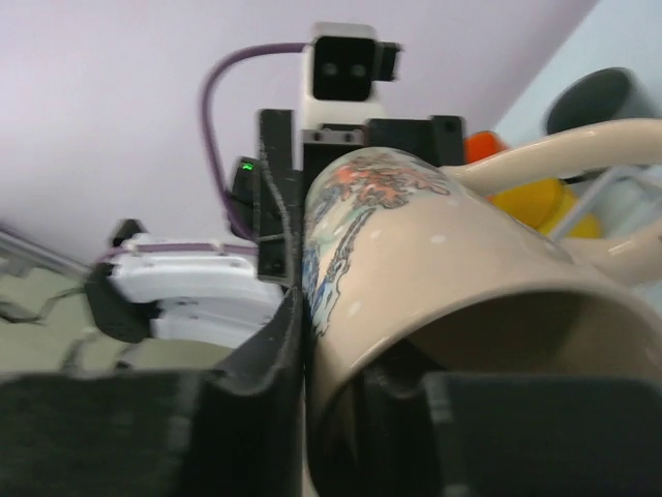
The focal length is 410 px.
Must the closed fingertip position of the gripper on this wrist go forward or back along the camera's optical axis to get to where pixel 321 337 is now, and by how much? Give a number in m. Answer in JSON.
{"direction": "back", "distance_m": 0.050}

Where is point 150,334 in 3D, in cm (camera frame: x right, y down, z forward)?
(-21.6, 9.8, 47.0)

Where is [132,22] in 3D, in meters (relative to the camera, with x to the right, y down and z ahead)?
(-0.298, -0.336, 0.587)

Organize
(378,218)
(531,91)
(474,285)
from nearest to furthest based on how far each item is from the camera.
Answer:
1. (474,285)
2. (378,218)
3. (531,91)

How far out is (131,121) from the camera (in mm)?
653

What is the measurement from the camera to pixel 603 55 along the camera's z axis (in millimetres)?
550

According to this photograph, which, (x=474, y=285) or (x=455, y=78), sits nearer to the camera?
(x=474, y=285)

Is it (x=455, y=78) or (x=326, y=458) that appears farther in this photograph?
(x=455, y=78)

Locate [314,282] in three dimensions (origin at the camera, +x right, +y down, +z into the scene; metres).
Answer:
(-0.006, 0.009, 0.121)

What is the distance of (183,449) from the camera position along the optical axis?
0.030 m

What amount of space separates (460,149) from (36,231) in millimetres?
770

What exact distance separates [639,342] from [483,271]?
4.8 centimetres

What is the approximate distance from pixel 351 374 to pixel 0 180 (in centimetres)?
81.8

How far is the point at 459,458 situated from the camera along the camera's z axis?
3.1cm

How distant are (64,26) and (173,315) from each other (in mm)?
461

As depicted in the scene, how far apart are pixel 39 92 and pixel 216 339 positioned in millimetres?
482

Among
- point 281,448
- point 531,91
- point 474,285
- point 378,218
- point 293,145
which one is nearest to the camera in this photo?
point 281,448

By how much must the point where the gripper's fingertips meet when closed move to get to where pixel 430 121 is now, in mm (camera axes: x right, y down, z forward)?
(61, -99, 106)

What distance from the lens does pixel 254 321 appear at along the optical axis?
484 millimetres

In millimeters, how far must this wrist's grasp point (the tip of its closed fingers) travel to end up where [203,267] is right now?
276

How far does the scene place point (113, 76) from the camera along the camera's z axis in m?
0.617

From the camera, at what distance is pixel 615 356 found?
10.3cm

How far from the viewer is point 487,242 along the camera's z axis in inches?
3.68

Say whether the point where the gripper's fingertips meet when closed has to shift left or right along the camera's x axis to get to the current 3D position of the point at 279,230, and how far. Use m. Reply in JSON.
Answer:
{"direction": "left", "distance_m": 0.031}

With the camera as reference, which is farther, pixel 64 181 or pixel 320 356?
pixel 64 181

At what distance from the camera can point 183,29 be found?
60.3 centimetres

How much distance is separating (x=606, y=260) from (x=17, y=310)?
87.1 centimetres
